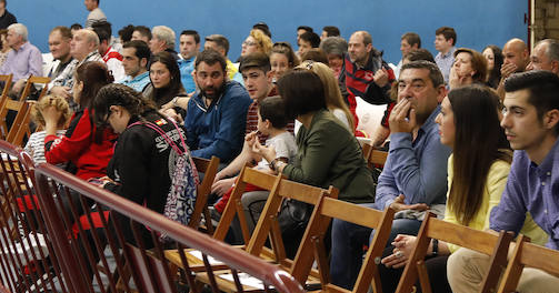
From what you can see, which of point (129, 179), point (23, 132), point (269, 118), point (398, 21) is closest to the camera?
point (129, 179)

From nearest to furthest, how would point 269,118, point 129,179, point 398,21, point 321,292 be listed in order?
point 321,292 < point 129,179 < point 269,118 < point 398,21

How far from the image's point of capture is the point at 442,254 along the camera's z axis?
136 inches

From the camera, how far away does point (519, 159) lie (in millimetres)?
3339

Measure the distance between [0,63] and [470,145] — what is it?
9.06m

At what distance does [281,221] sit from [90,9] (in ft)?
32.3

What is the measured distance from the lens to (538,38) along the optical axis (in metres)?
16.2

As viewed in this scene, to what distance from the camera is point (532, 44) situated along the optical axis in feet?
52.7

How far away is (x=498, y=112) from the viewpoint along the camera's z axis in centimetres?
367

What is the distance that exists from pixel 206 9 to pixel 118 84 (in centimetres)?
1038

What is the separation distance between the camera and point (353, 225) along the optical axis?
12.9ft

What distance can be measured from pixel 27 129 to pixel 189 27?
7572 millimetres

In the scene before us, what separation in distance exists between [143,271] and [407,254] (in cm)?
140

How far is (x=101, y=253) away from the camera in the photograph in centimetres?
237

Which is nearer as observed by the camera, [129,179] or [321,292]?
[321,292]

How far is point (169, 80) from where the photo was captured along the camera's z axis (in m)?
6.40

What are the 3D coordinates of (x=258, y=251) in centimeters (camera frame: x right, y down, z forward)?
(-9, 44, 386)

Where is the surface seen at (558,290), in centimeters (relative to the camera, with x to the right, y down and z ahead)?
(89, 46, 290)

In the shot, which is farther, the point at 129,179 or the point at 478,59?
the point at 478,59

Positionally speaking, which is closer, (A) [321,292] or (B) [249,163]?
(A) [321,292]

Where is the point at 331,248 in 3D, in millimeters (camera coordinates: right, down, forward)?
(231, 449, 4047)

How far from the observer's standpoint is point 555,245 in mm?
3082

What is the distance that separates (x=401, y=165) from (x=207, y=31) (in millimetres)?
11075
